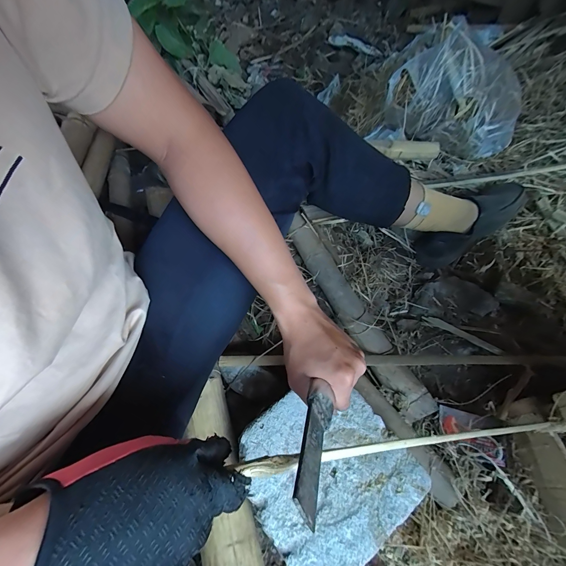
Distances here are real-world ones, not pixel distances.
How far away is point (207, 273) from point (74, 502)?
0.764 ft

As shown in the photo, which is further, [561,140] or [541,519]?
[561,140]

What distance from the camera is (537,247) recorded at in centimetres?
63.9

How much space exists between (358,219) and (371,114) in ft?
1.451

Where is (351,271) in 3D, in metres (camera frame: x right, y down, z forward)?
(0.143, -0.024, 0.620)

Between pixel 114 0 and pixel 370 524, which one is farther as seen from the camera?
pixel 370 524

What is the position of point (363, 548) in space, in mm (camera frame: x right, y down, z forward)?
(89, 295, 323)

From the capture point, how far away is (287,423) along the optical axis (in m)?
0.383

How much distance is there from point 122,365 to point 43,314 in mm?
91

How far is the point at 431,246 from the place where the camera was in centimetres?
61.7

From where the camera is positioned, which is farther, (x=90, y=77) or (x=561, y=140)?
(x=561, y=140)

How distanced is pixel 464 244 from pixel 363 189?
25.6 cm

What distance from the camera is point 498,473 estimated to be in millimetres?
381

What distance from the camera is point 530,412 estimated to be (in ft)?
1.372

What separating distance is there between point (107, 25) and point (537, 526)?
2.225ft

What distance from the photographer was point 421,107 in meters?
0.736

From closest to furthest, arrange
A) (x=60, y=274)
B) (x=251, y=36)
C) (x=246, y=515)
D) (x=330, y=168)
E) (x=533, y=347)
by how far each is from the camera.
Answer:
(x=60, y=274) < (x=246, y=515) < (x=330, y=168) < (x=533, y=347) < (x=251, y=36)

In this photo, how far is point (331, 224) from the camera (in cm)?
65.3

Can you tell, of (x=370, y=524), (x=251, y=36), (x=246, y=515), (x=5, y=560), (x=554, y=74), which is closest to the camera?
(x=5, y=560)

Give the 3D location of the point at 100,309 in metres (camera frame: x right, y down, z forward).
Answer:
(-0.166, 0.024, 0.263)

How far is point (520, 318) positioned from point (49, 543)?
70.7 cm

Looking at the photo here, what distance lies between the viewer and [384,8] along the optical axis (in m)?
1.373

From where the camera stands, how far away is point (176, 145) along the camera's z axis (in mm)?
284
